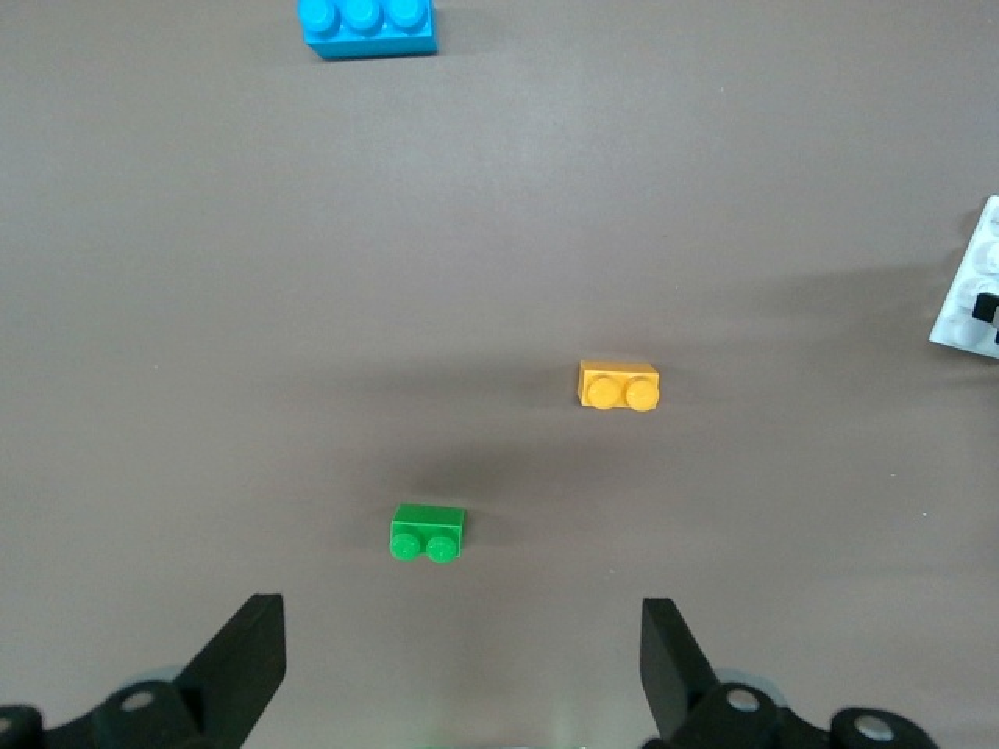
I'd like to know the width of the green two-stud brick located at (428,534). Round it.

6 cm.

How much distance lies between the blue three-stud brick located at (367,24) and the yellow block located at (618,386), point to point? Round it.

33 cm.

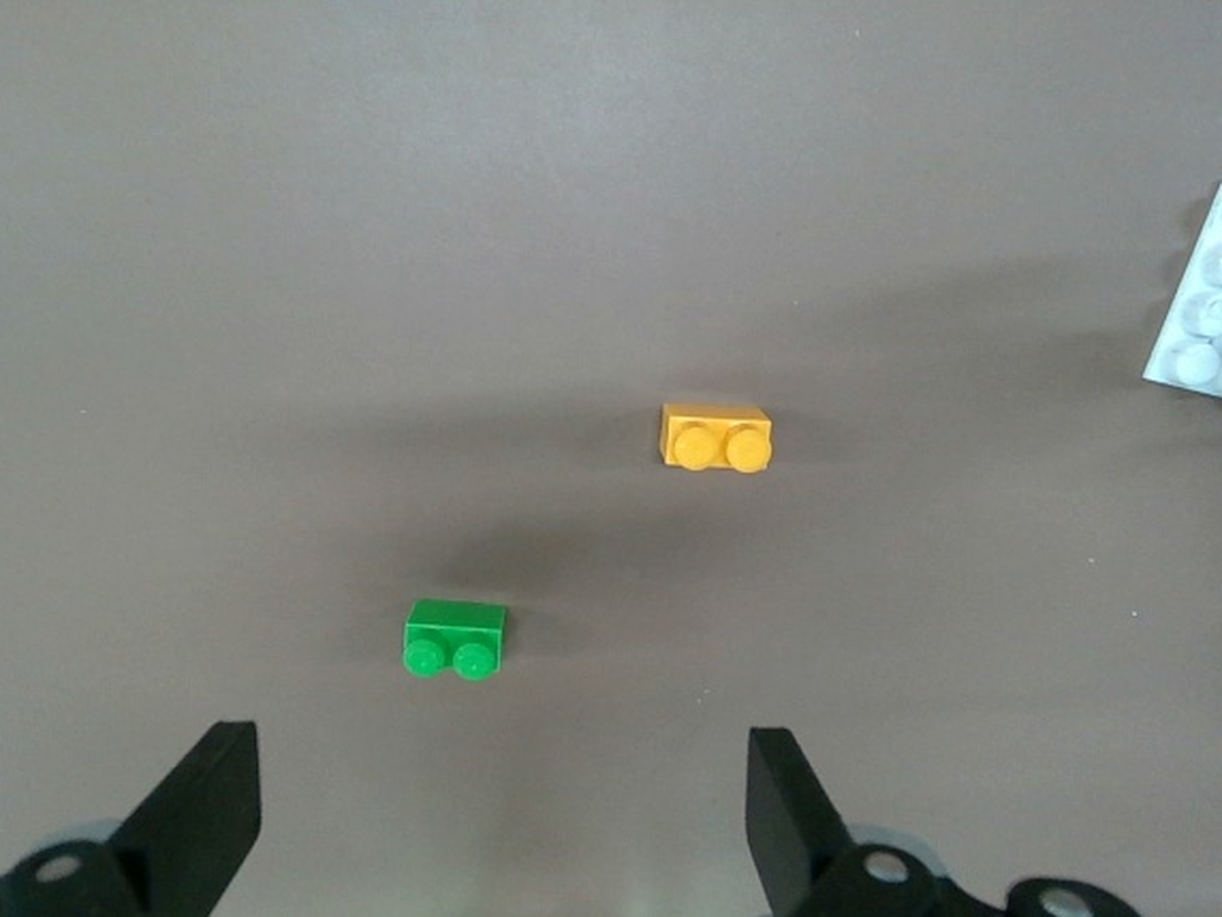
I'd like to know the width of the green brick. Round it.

4 cm.

